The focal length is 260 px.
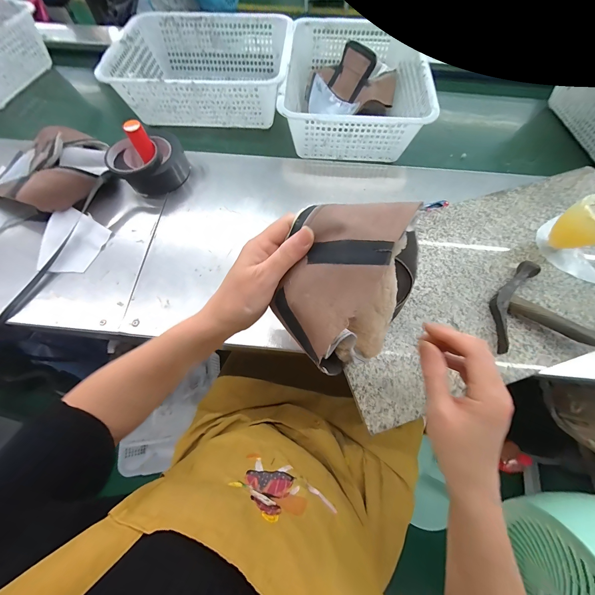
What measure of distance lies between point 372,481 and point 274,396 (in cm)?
23.3

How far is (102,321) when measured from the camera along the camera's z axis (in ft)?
1.36

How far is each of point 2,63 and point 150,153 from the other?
1.877 feet

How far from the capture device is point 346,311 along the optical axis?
0.19 m

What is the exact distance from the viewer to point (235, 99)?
553 millimetres

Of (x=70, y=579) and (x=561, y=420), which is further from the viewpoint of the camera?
(x=561, y=420)

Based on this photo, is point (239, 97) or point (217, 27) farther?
point (217, 27)

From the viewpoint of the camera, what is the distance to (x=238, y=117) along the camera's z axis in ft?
1.99

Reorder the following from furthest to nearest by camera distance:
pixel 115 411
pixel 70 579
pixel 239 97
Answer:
pixel 239 97 → pixel 115 411 → pixel 70 579

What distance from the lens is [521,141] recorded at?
65.9 cm

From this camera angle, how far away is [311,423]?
0.49 metres

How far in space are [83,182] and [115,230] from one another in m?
0.10

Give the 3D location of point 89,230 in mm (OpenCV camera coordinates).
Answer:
(-375, -120, 468)

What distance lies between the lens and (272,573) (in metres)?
0.17

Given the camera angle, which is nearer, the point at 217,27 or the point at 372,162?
the point at 372,162

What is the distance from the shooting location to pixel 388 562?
1.286 ft

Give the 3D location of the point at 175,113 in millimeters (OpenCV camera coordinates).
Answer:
(-284, -428, 601)

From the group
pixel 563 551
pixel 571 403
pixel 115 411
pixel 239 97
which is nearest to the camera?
pixel 115 411

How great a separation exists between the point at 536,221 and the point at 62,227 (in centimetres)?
83.7

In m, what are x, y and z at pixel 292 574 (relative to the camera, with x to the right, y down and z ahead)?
(-0.003, 0.191, 0.178)

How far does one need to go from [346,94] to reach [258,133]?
0.758ft

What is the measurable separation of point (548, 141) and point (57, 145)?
41.98 inches

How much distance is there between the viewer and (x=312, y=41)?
64.5 centimetres
